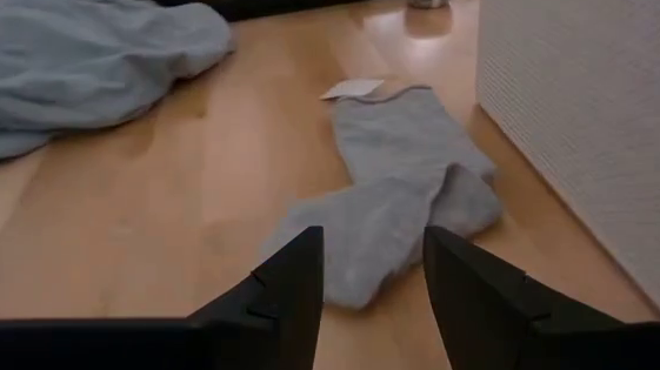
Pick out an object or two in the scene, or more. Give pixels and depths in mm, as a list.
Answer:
- bin wall (605, 103): 170 mm

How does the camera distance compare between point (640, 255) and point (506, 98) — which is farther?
point (506, 98)

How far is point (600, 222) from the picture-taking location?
0.191 meters

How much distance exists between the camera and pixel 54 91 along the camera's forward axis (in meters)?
0.305

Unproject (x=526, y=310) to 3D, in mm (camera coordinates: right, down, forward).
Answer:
(32, 20, 61)

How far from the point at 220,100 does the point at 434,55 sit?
0.709 ft

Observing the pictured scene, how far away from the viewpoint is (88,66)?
0.323 m

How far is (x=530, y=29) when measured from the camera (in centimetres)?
21.3

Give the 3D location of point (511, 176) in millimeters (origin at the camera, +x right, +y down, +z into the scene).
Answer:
(115, -5, 239)

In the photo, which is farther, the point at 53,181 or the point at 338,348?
the point at 53,181

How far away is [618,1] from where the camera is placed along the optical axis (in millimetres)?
150

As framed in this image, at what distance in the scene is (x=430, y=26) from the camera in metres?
0.443

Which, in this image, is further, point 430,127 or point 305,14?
point 305,14

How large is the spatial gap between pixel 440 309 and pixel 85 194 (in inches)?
10.53

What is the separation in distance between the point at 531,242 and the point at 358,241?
0.092 m

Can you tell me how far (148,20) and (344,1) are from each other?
26.3 cm

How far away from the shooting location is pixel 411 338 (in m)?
0.169

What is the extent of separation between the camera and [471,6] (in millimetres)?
480
